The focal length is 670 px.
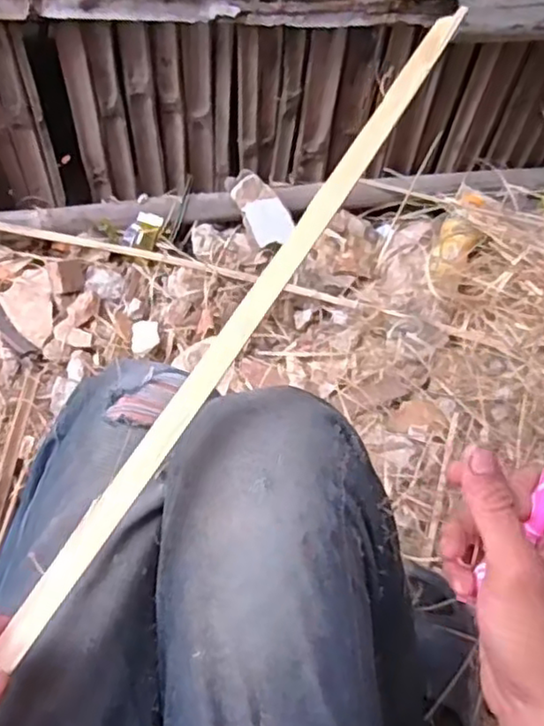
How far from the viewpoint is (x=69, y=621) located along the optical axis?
1.317 feet

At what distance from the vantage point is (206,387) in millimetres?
375

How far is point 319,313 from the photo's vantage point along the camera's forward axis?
3.337 feet

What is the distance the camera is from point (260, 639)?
1.176ft

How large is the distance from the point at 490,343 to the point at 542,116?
383mm

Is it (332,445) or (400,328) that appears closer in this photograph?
(332,445)

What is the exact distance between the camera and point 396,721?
0.631m

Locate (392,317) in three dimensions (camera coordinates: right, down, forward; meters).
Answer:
(0.171, -0.066, 0.978)

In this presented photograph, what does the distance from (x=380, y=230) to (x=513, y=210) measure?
0.208 metres

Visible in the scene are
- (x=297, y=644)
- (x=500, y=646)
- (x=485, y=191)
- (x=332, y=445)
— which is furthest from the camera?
(x=485, y=191)

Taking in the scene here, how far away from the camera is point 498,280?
990 millimetres

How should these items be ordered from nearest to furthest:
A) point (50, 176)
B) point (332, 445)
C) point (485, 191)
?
1. point (332, 445)
2. point (50, 176)
3. point (485, 191)

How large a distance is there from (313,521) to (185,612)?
0.088m

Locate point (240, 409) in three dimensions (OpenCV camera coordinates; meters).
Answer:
(-0.020, 0.028, 0.406)

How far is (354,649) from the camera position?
37.8 cm

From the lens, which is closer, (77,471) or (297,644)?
(297,644)

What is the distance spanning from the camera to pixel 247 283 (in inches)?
38.67

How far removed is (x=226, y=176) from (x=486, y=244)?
1.316ft

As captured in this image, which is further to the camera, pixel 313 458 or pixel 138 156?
pixel 138 156

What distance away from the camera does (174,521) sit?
0.401 meters

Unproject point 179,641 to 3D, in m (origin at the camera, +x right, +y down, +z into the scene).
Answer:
(-0.053, 0.157, 0.379)

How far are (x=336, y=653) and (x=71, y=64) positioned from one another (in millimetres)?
773

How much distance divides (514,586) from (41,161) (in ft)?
2.780
